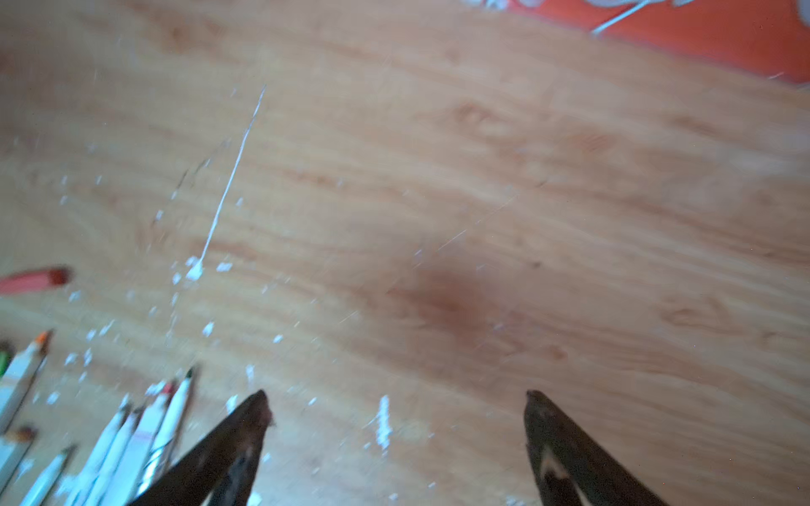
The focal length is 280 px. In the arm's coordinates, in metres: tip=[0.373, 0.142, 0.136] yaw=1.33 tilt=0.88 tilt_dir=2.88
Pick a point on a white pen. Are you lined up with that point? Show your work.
White pen: pixel (164, 440)
Where the gripper would land, going straight down: (389, 392)
Gap right in the image ~ -0.144 m
Gap up in the image ~ -0.025 m
Image right, in the arm's axes = (cos(yaw), sin(yaw)) = (cos(1.33), sin(1.33)) = (0.238, 0.971)
Image up, in the arm's axes = (-sin(yaw), cos(yaw)) = (-0.971, 0.238)
Move = gap right * image right + gap up * image up = -0.144 * (0.238, 0.971) + (-0.025) * (-0.971, 0.238) = (-0.010, -0.146) m
Goal = tip + move = (0.373, 0.142) + (-0.010, -0.146) = (0.363, -0.004) m
Distance to move = sqrt((-0.010)**2 + (-0.146)**2) = 0.146 m
Lined up (within 0.02 m)? 0.146 >= 0.02, so no
